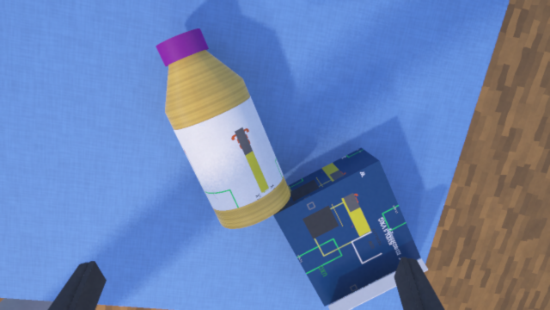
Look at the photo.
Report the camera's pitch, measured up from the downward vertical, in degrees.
17 deg.
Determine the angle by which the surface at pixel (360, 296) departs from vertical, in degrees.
50 deg.
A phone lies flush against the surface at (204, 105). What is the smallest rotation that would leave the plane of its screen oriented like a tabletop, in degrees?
1 deg.
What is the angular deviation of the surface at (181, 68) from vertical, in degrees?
56 deg.
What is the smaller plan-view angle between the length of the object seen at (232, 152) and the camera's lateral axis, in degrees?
68 deg.
